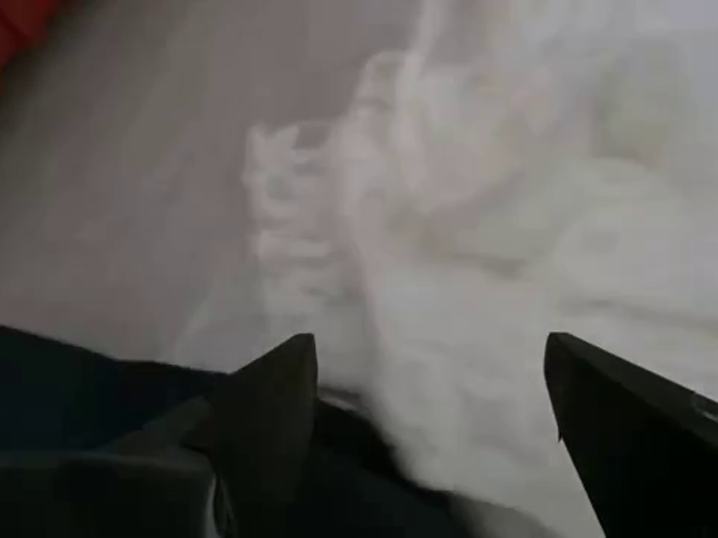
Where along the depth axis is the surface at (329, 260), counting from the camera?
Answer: 219 mm
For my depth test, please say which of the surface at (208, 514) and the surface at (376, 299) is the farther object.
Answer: the surface at (376, 299)
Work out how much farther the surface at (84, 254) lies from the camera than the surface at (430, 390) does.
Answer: 45 mm
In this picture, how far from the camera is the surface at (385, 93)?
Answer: 255 mm
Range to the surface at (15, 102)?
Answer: 261 mm
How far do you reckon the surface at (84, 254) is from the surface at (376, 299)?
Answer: 136 mm
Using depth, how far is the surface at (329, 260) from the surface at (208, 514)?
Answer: 167 mm
